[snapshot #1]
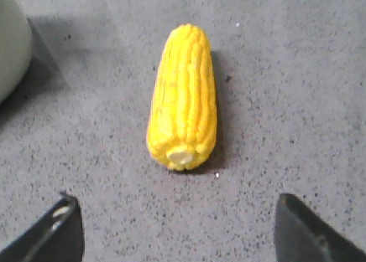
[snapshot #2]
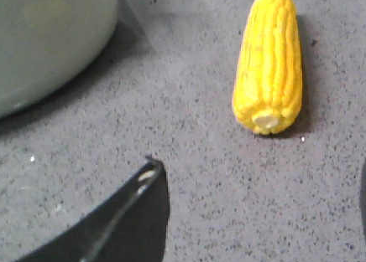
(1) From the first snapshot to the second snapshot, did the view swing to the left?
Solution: Yes
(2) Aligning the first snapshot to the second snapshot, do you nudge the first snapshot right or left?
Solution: Right
